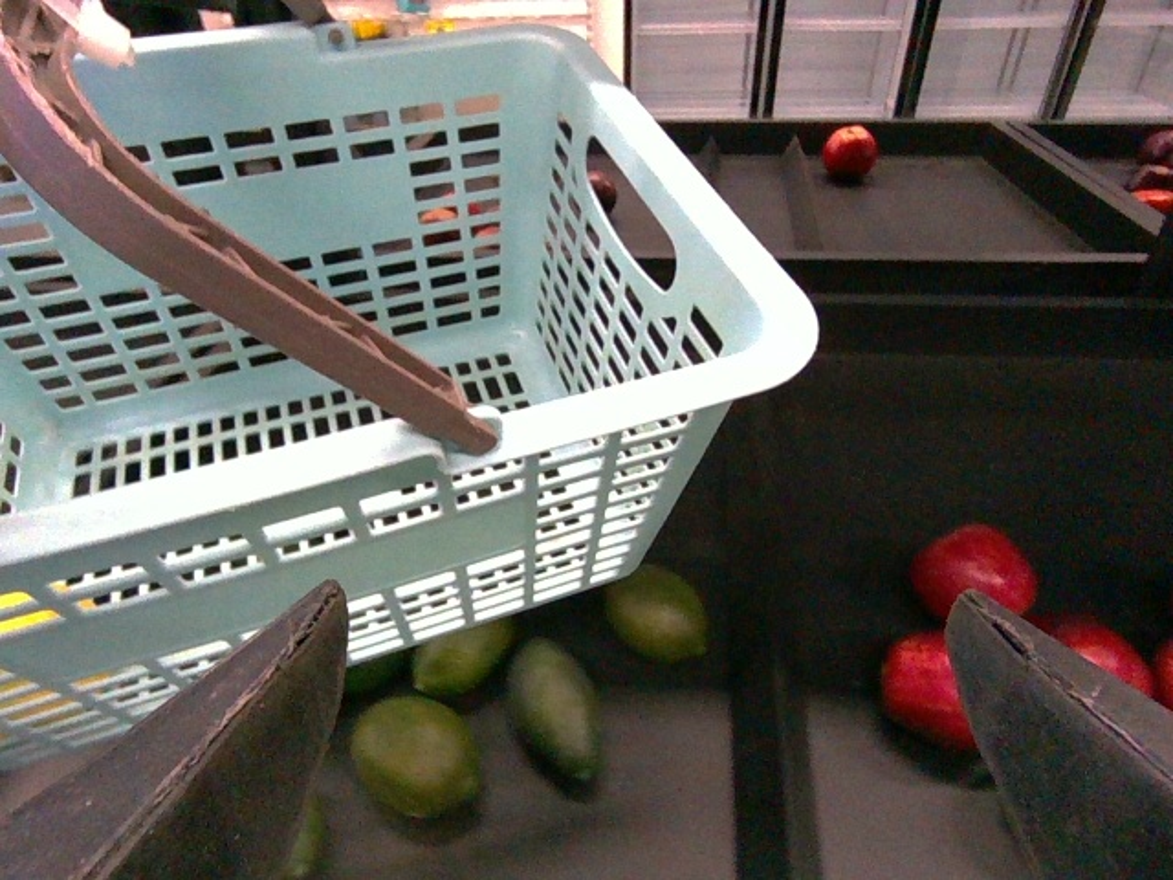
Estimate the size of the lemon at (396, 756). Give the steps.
True span ~ 6.9 cm
Endpoints: (352, 756), (479, 756)
Apparent span = 479 - 352 = 127 px
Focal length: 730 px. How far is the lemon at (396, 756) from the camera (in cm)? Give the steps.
Depth = focal length * true span / apparent span = 730 * 6.9 / 127 = 39.7 cm
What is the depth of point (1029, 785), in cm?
8.4
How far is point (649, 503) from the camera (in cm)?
31.5
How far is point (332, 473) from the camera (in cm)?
18.7
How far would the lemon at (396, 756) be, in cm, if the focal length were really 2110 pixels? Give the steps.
Depth = focal length * true span / apparent span = 2110 * 6.9 / 127 = 114.6 cm
